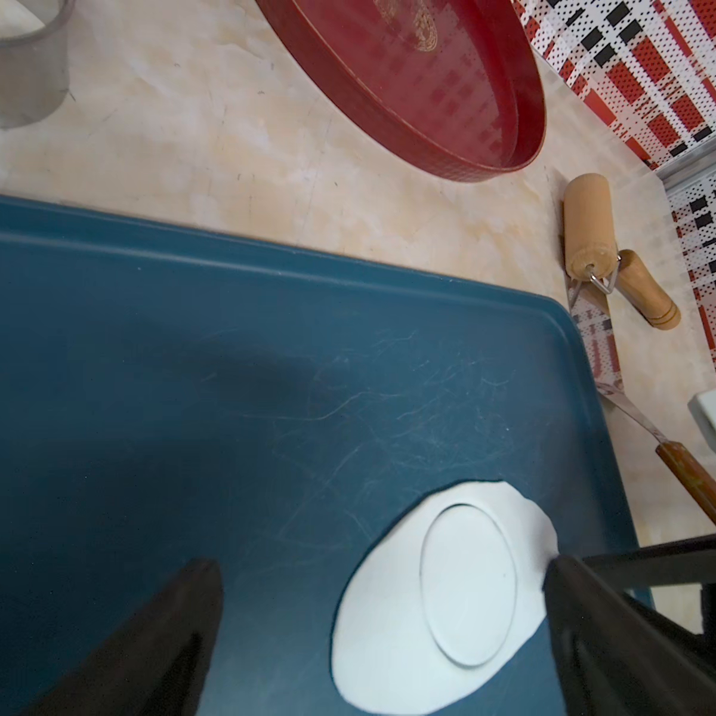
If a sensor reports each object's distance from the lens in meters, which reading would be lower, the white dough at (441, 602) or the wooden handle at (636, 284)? the white dough
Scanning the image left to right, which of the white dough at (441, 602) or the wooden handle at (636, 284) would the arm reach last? the wooden handle
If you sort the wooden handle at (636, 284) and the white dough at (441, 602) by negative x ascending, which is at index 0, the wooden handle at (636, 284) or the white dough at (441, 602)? the wooden handle
